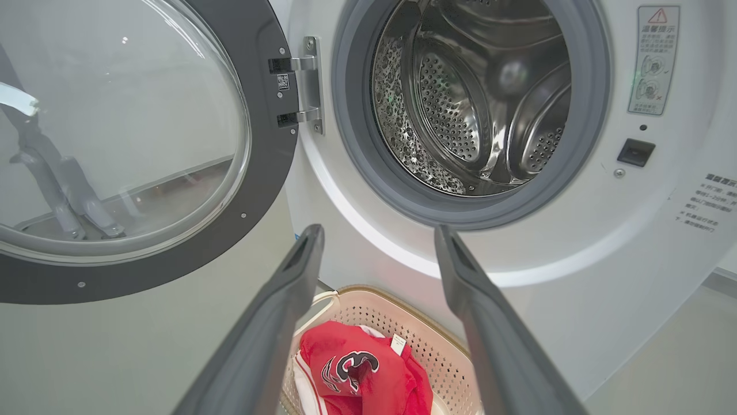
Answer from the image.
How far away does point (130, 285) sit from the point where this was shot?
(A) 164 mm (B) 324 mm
B
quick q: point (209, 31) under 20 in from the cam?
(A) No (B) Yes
B
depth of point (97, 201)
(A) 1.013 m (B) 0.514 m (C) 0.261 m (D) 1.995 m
C
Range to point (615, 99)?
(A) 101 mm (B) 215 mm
B
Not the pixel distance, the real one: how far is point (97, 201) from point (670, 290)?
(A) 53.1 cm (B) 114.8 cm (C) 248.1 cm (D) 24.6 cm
A
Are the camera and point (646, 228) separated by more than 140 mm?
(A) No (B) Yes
B
